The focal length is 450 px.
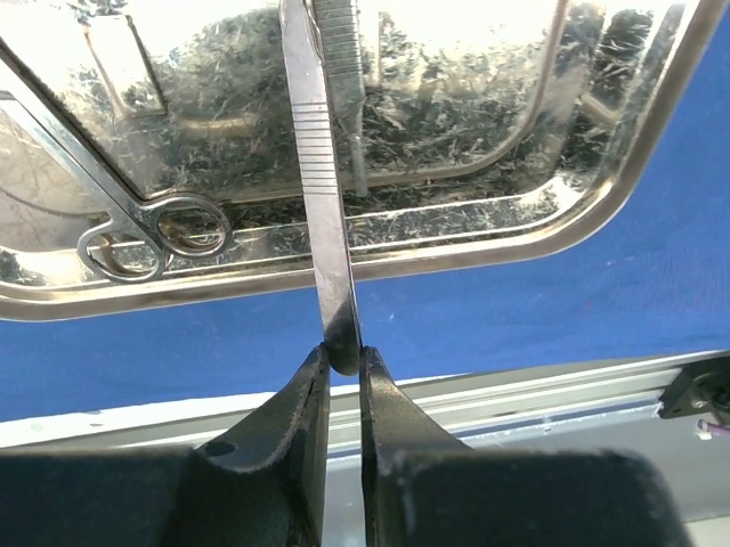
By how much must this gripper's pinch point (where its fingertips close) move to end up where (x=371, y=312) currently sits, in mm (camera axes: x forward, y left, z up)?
(54, -8, 8)

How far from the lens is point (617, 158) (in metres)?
0.151

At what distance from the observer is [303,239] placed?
0.163 meters

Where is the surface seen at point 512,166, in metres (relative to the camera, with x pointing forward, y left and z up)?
(0.152, -0.048, 0.038)

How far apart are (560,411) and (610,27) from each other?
0.888ft

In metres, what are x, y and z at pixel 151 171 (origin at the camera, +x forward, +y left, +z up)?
(0.136, 0.068, 0.033)

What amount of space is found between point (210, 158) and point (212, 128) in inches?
0.42

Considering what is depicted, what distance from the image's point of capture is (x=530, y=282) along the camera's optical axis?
197 millimetres

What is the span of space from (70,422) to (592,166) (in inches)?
11.59

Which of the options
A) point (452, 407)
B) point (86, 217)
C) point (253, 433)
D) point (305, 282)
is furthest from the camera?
point (452, 407)

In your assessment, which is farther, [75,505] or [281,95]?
[281,95]

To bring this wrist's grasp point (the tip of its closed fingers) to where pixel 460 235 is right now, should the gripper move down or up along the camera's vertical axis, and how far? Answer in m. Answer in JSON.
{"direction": "up", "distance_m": 0.041}

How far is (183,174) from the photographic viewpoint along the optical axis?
138 mm

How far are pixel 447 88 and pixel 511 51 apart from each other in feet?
0.064

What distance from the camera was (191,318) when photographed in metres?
0.189

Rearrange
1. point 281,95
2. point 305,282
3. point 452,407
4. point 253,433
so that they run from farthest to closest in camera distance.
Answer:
point 452,407, point 305,282, point 281,95, point 253,433

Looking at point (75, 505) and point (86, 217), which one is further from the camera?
point (86, 217)

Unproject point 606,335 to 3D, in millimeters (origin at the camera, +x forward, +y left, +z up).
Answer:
(242, -128, -32)

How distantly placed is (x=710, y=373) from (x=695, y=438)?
138 mm

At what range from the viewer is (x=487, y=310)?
0.686 ft

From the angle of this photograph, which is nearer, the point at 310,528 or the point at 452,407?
the point at 310,528

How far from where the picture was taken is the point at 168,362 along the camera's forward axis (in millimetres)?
211

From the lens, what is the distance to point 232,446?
70mm

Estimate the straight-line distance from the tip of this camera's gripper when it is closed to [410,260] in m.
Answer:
0.047

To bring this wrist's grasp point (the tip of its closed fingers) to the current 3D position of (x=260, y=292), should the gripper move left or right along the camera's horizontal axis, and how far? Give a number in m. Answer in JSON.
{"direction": "left", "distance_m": 0.036}

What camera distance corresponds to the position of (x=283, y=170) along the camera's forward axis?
0.463ft

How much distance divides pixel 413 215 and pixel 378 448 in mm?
106
